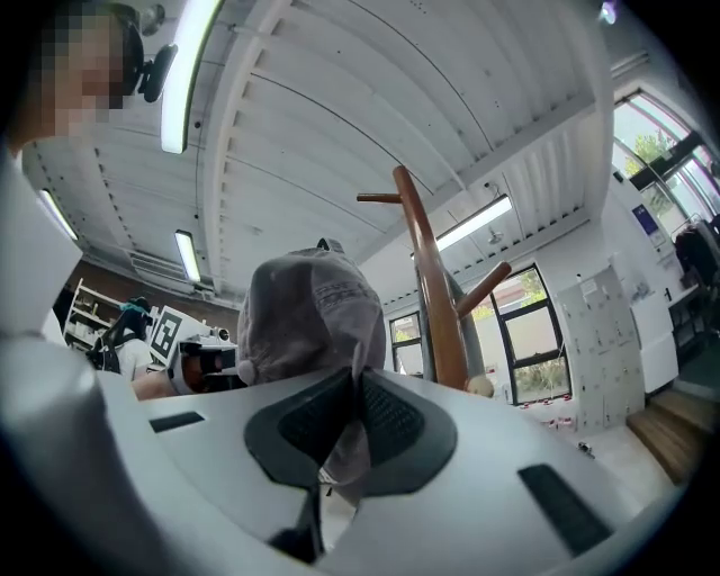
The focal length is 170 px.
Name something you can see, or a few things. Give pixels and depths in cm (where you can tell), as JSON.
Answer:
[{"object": "cap", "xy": [315, 315]}, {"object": "coat rack pole", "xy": [434, 304], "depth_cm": 19.4}]

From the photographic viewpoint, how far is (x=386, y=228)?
6.790 feet

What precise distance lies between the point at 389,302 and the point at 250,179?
3838mm

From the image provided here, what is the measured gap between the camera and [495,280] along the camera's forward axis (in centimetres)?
17.6

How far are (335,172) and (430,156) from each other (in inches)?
34.16

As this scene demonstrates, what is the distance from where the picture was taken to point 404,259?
269.4cm

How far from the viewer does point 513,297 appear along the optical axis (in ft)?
8.118

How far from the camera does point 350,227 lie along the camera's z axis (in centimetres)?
203.8

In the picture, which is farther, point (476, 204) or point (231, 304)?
point (231, 304)

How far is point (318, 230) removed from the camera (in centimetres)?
205.3

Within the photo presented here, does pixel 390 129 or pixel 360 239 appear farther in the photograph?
pixel 360 239

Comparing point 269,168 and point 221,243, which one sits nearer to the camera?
point 269,168

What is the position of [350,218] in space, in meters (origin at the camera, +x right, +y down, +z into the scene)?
(-0.091, -0.758, 1.915)

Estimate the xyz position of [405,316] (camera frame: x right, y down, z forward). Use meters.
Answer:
(1.212, 0.839, 4.267)

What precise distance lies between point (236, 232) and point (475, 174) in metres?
2.797

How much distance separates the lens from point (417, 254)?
0.233 m

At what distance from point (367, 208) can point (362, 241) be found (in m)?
0.544

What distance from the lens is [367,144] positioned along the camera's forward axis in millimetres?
1178
